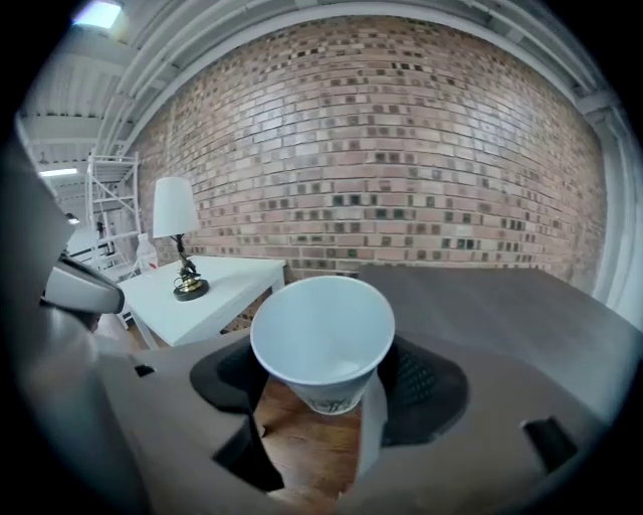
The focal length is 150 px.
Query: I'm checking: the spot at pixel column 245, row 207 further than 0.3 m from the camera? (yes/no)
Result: yes
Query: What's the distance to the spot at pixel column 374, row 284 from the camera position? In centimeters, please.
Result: roughly 49.7 cm
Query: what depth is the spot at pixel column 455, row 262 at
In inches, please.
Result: roughly 22.9 in
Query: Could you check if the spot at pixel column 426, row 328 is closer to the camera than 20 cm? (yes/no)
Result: no
